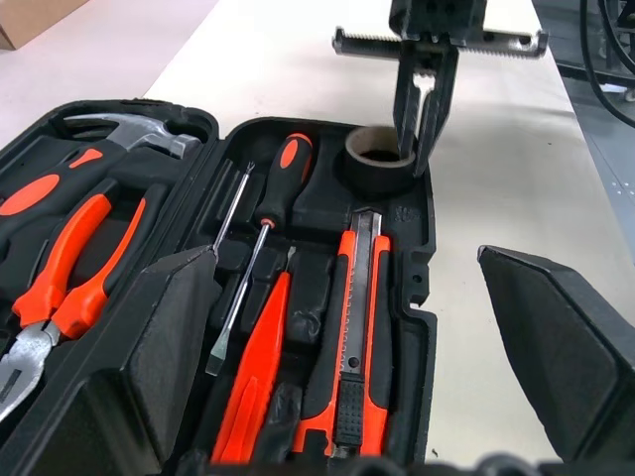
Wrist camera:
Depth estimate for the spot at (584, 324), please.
6.5 cm
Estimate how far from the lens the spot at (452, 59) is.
22.0 cm
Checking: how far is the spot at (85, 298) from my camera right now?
19.3 cm
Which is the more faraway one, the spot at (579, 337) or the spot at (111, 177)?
the spot at (111, 177)
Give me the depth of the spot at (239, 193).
24.5 cm
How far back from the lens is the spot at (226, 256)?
21.5 cm
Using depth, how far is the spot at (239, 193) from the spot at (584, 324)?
20.7 cm
